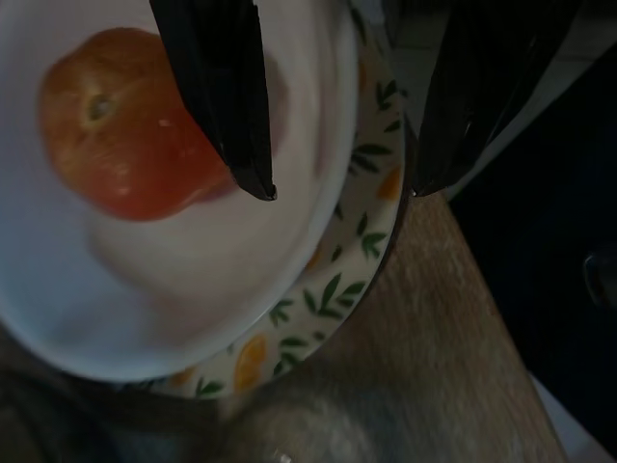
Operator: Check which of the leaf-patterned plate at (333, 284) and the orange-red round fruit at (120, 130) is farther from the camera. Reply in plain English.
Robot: Of the leaf-patterned plate at (333, 284) and the orange-red round fruit at (120, 130), the camera is farther from the leaf-patterned plate.
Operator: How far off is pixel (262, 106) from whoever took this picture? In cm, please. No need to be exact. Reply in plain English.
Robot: Pixel (262, 106) sits 9 cm from the camera.
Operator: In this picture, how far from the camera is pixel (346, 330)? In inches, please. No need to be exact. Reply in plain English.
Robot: Looking through the camera, pixel (346, 330) is about 6 in away.
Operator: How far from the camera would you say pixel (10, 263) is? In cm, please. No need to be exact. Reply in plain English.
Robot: In this image, the depth of pixel (10, 263) is roughly 13 cm.
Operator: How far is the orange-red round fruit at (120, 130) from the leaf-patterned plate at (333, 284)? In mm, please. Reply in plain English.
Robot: In the real scene, the orange-red round fruit at (120, 130) and the leaf-patterned plate at (333, 284) are separated by 99 mm, point to point.
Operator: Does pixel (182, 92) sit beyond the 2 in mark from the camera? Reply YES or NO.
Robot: YES
